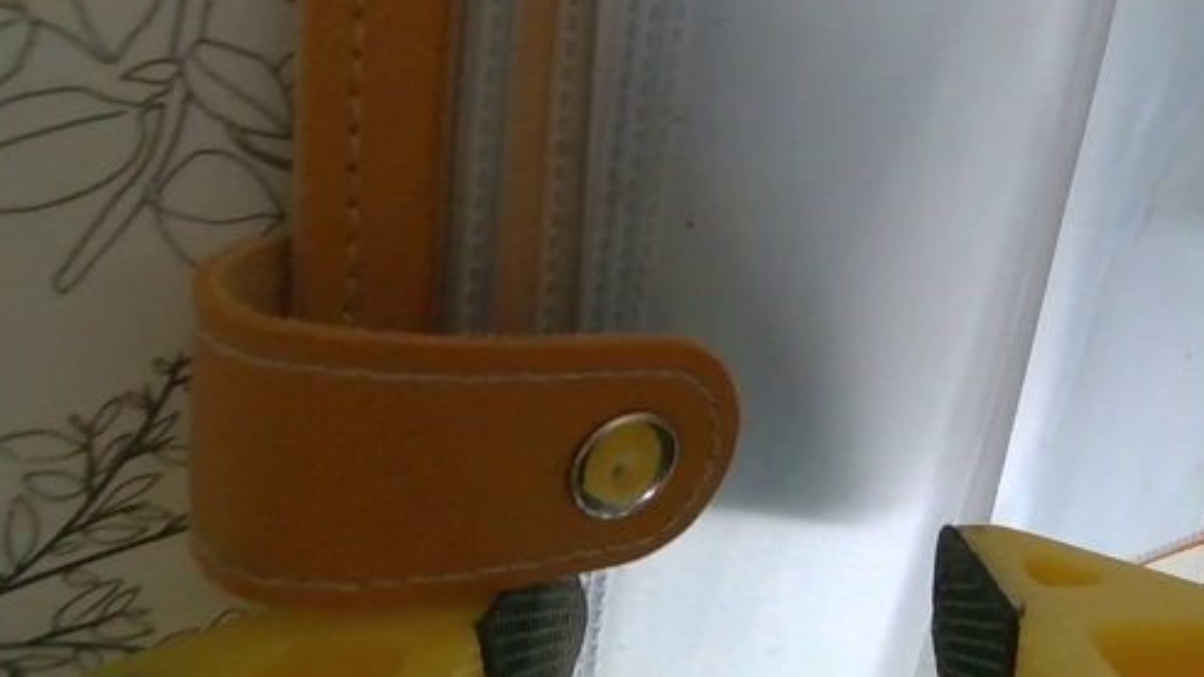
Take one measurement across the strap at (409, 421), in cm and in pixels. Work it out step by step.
Physical size: about 4.1 cm
Edge pixels: (192, 421), (736, 421)
Size in the image = 736 - 192 = 544 px
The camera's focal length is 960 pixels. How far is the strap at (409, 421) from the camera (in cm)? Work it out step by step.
Distance from the camera = focal length * physical size / size in the image = 960 * 4.1 / 544 = 7.2 cm
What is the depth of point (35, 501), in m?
0.073
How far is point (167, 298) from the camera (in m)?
0.075
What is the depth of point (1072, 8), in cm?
10.2
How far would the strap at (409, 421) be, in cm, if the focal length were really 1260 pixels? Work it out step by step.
Distance from the camera = focal length * physical size / size in the image = 1260 * 4.1 / 544 = 9.5 cm
